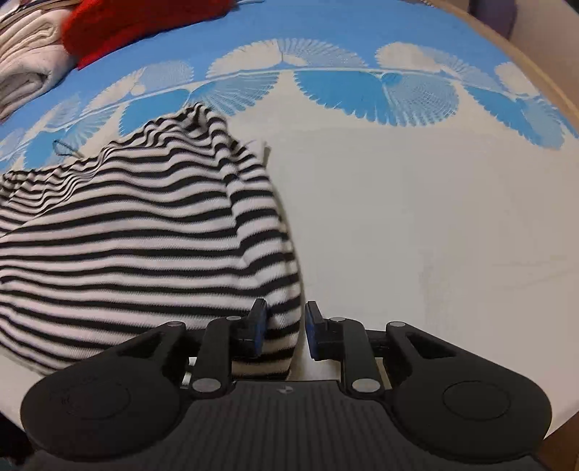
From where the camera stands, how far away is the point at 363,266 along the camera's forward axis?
0.200 m

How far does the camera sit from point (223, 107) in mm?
314

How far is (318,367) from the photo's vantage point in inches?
5.90

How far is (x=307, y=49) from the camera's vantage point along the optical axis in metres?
0.392

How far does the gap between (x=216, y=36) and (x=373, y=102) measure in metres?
0.441

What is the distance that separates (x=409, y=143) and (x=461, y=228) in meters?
0.111

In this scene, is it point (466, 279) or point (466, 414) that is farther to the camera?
point (466, 279)

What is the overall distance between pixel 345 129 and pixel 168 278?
232 millimetres

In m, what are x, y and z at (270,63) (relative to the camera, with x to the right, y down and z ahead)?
(-0.028, -0.288, 0.368)

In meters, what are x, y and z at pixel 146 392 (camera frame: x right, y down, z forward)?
(-0.033, 0.034, 0.050)

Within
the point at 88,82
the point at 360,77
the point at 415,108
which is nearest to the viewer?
the point at 415,108

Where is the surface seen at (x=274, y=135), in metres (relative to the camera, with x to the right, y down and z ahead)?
(-0.014, -0.116, 0.277)

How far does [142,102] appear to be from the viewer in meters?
0.362

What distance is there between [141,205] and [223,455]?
188 mm

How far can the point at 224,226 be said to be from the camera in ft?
0.581

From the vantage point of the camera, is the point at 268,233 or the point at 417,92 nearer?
the point at 268,233

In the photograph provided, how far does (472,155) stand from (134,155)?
0.354 metres

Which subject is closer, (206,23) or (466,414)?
(466,414)

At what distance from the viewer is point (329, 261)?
20.5cm

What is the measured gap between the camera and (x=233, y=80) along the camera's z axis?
1.149 feet

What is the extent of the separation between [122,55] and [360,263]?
0.827m

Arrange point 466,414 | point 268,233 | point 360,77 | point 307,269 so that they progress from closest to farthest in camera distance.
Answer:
point 466,414, point 268,233, point 307,269, point 360,77

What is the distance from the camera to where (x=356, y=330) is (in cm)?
9.1
